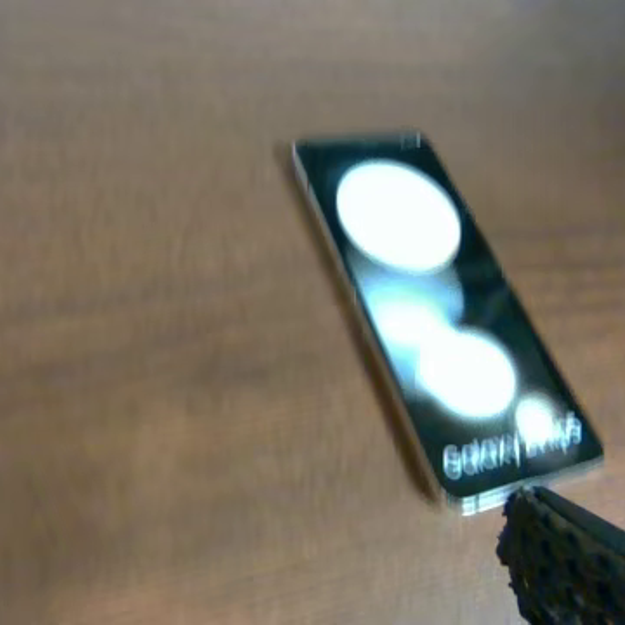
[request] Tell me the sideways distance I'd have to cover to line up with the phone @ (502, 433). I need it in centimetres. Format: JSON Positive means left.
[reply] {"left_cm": -8.9}
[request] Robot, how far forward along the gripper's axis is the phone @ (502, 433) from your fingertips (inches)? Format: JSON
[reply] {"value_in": 3.5}
